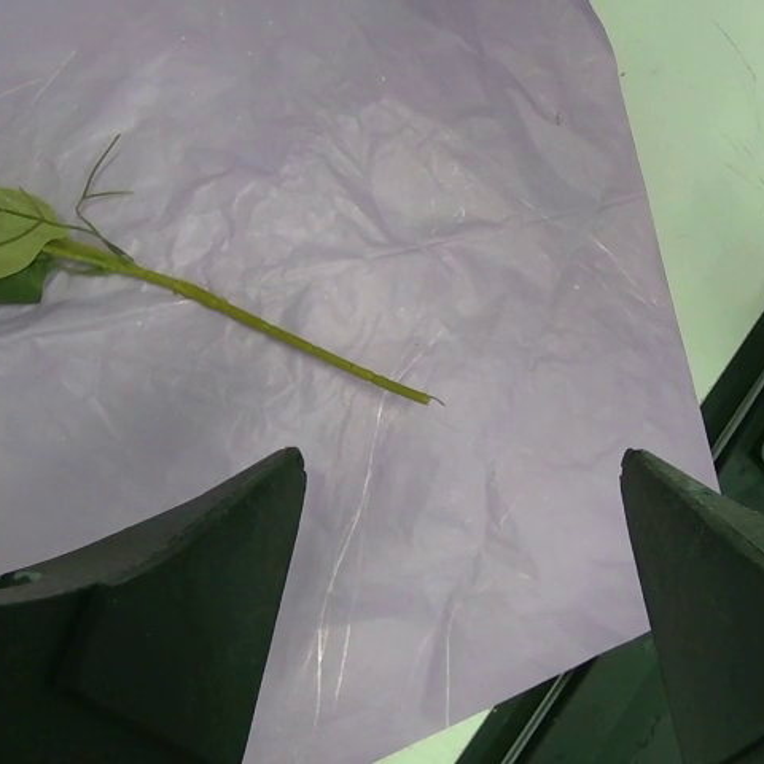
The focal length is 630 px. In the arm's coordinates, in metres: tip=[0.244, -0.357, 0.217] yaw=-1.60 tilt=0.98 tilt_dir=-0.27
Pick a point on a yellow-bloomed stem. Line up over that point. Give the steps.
Yellow-bloomed stem: at (260, 323)
Where the gripper would land: (345, 442)
Offset right in the picture ≈ -0.045 m
Offset up in the picture ≈ 0.061 m
Picture right, in the arm's axes = (cos(yaw), sin(yaw)) = (cos(-1.60), sin(-1.60)) = (-0.029, -1.000)
Picture up, in the arm's axes = (-sin(yaw), cos(yaw)) = (1.000, -0.029)
Move = offset right · picture right + offset up · picture up = -0.045 · (-0.029, -1.000) + 0.061 · (1.000, -0.029) = (0.062, 0.043) m
Target = tip + move = (0.244, -0.357) + (0.062, 0.043) = (0.306, -0.314) m
Distance to move = √(0.062² + 0.043²) = 0.075 m
Lined up before moving (within 0.02 m)? 0.075 ≥ 0.02, so no
